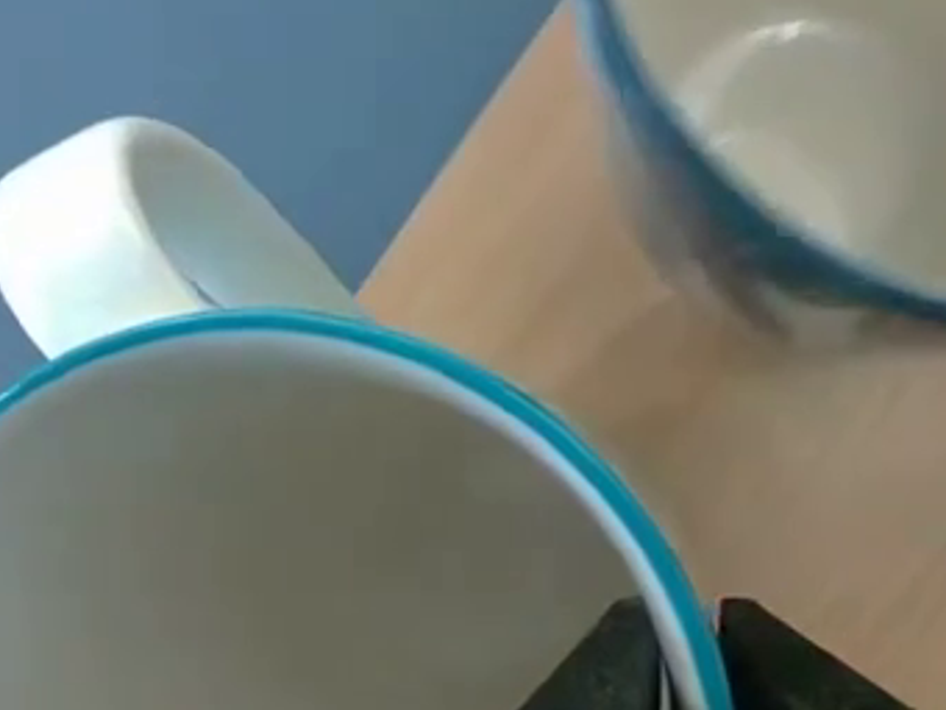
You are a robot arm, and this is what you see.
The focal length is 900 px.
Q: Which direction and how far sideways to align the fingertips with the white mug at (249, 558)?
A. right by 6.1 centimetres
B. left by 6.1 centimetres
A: B
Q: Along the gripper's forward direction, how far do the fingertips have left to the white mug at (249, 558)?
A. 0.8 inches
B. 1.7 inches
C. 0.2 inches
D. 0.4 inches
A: A
